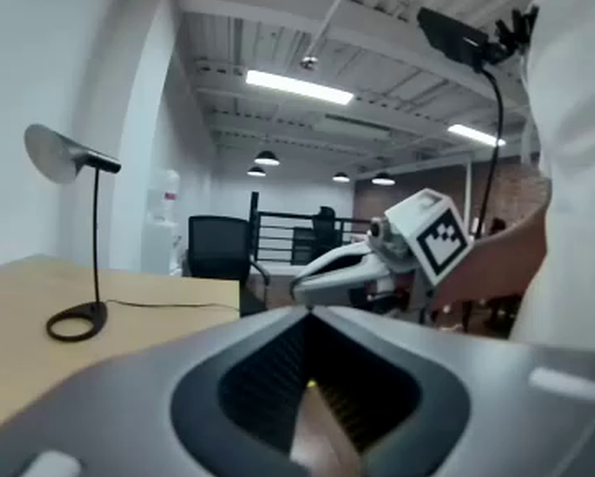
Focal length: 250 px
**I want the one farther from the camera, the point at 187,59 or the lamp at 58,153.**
the point at 187,59

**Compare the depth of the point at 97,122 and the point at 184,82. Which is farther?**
the point at 184,82

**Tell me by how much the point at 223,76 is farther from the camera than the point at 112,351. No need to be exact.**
2.3 metres

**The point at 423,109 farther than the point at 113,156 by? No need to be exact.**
2.2 metres

